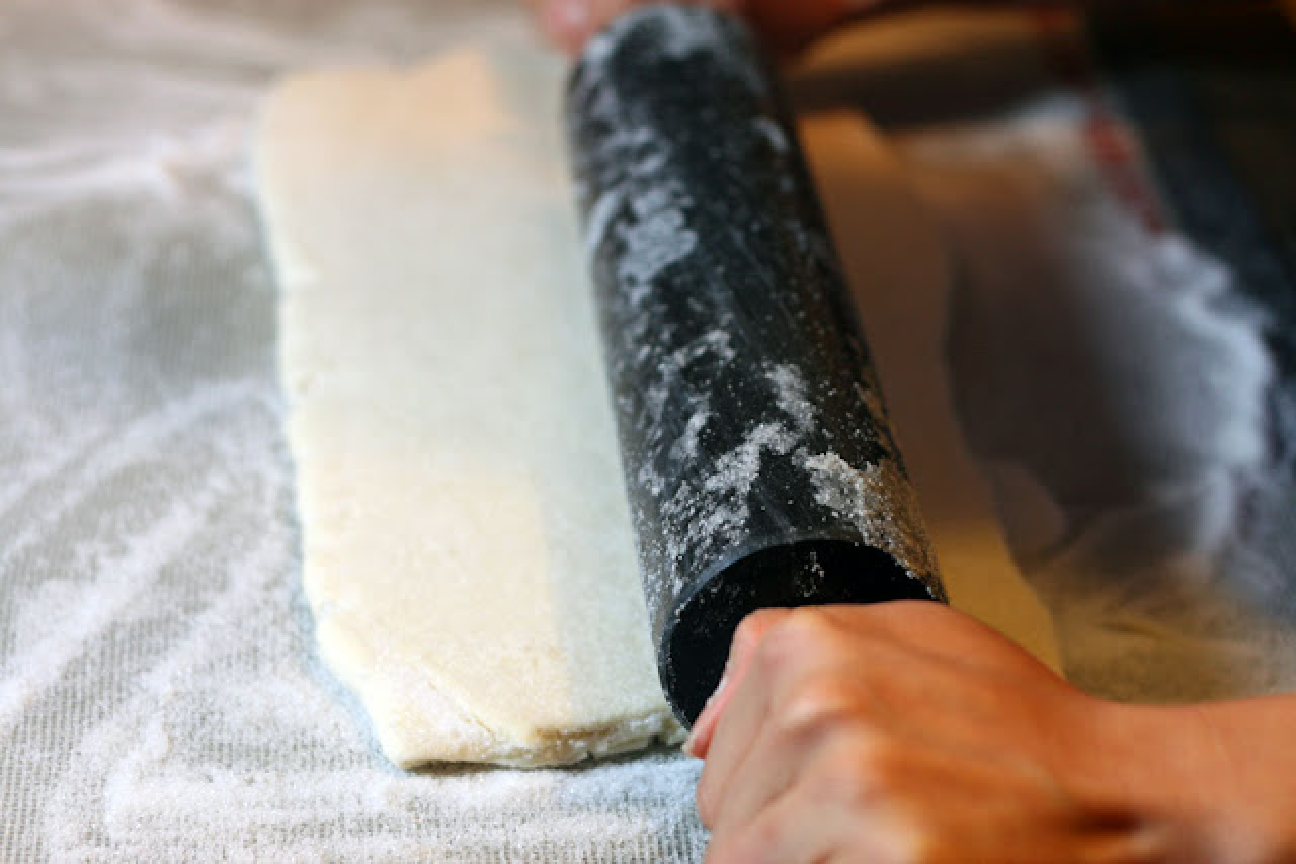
- The surface at (515,674) and the dough @ (456,415): distance?
- Just about 9.5 cm.
- What distance separates the surface at (491,693) from the surface at (843,201)?
- About 25.1 cm apart.
- how far away is the dough from the camera in this shot
- It's 53.0 cm away.
- The surface at (843,201) vs the surface at (491,693), which is nearer the lens?
- The surface at (491,693) is closer to the camera.
- What distance separates the surface at (713,648) from the camera?
- It's about 42.2 cm away.
- Could you estimate how far the surface at (515,674) is from the camera?
- Roughly 46.4 cm.
